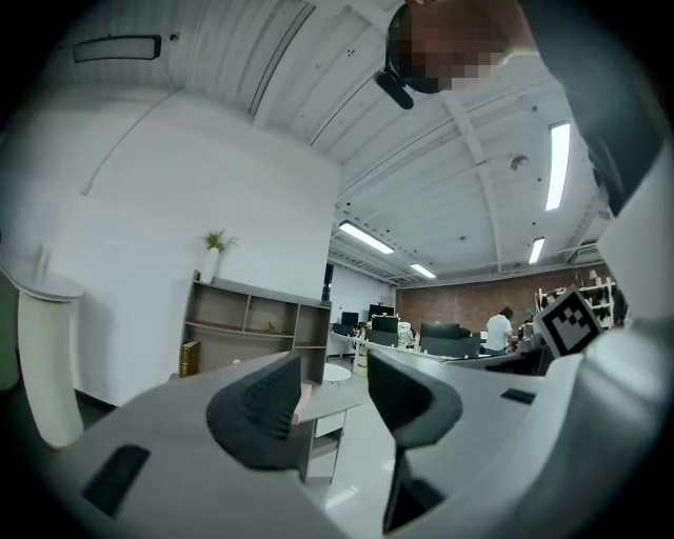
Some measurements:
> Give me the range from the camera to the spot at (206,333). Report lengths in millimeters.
About 724 mm.
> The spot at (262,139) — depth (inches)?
About 42.5 in.
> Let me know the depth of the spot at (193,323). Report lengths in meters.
About 0.602 m.
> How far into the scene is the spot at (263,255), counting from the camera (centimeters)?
About 100.8 cm.
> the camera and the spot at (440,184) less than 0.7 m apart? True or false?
False.
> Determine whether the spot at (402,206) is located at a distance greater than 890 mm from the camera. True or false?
True.
